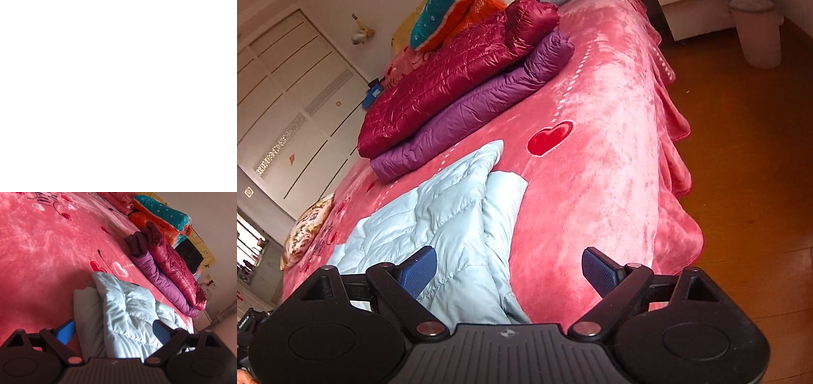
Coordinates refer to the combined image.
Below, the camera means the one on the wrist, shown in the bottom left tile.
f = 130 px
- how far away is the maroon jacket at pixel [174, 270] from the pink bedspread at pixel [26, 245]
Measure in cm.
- I get 49.5 centimetres.
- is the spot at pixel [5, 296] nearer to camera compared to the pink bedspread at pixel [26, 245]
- Yes.
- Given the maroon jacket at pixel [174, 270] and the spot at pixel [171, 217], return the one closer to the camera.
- That would be the maroon jacket at pixel [174, 270].
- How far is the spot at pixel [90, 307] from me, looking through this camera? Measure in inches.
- I'd estimate 6.7 inches.
